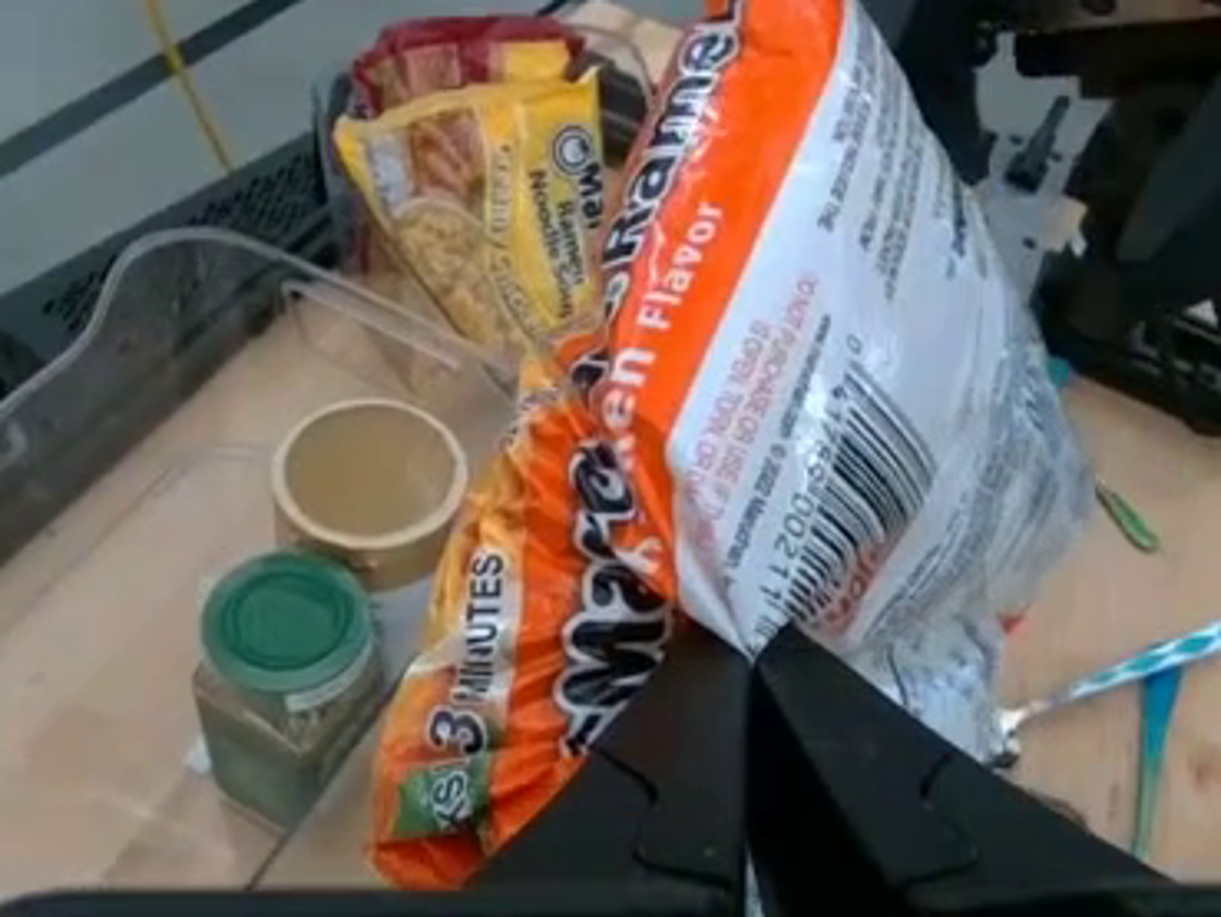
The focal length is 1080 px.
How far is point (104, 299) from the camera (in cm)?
37.6
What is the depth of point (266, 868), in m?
0.355
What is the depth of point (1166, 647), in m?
0.475
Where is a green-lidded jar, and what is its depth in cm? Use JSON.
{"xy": [292, 670], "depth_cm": 28.1}
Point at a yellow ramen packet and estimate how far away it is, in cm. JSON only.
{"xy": [474, 167], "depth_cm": 45.3}
